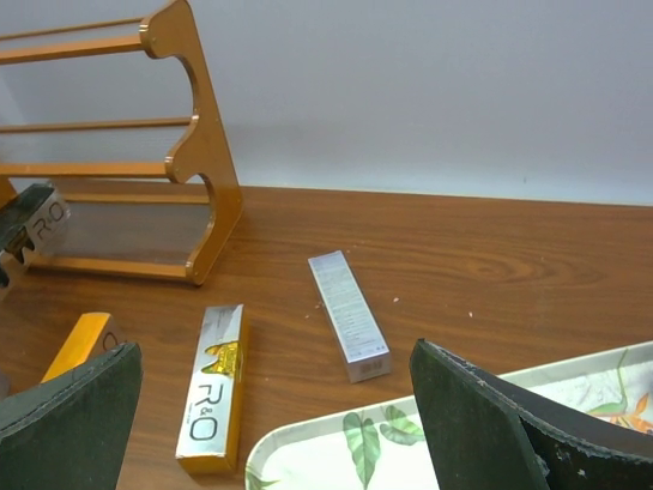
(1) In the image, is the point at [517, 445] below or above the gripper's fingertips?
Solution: Below
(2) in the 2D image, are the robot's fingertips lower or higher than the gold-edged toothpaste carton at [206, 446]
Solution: Higher
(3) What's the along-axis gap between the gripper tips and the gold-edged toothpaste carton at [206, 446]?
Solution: 8.7 centimeters
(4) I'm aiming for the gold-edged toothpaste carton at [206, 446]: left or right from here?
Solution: Left
